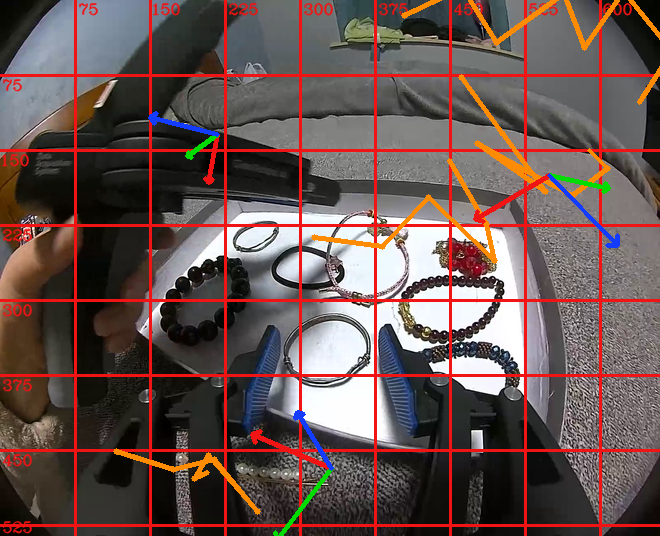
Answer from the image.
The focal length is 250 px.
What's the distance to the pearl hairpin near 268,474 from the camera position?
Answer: About 9.0 cm from the camera.
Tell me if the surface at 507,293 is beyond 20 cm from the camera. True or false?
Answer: False
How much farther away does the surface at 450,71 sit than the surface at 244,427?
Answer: It's 66.8 cm deeper.
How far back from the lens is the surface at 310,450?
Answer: 10.0 cm, roughly.
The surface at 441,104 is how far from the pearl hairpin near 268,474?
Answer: Close to 69.8 cm.
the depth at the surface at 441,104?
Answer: Maybe 47.2 cm.
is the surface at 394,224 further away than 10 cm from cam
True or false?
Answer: True
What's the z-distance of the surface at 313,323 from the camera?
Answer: Around 15.8 cm.
